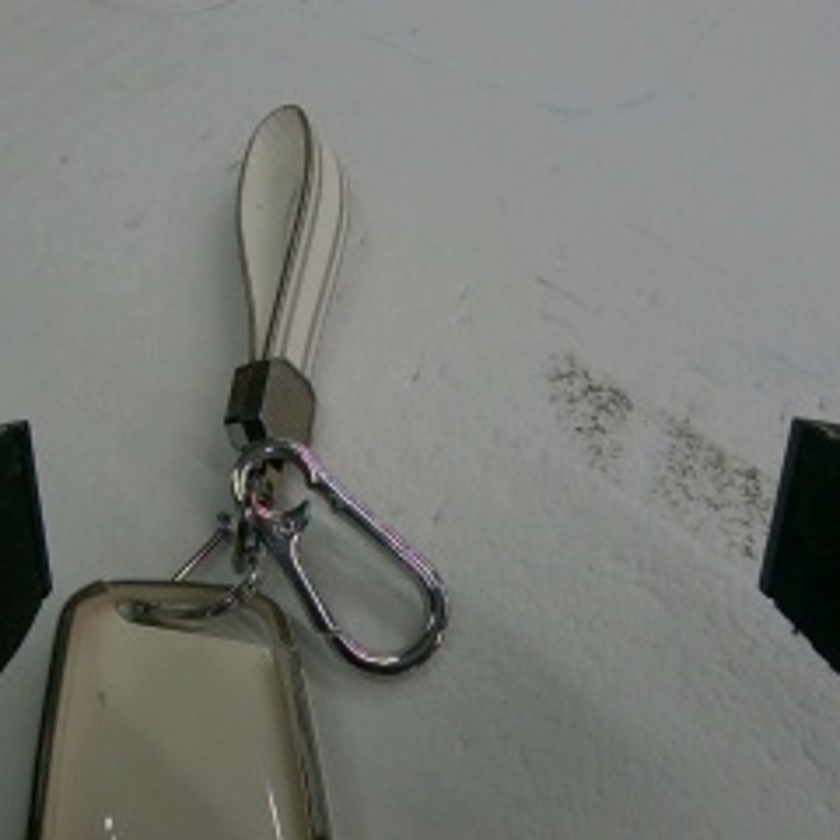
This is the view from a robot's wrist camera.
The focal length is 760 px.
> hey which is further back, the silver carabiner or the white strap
That would be the white strap.
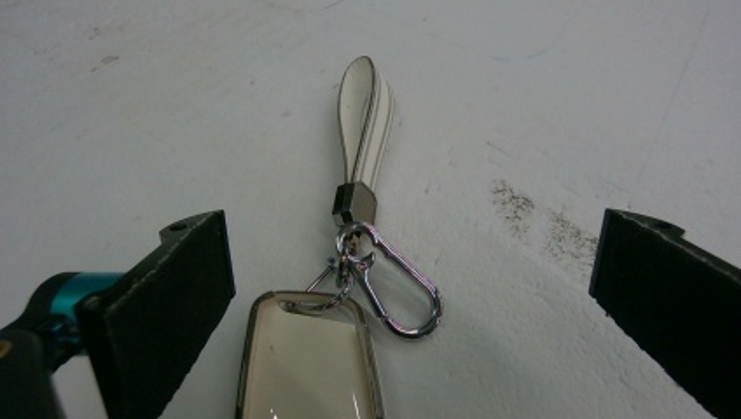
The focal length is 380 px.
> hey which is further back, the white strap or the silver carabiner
That would be the white strap.
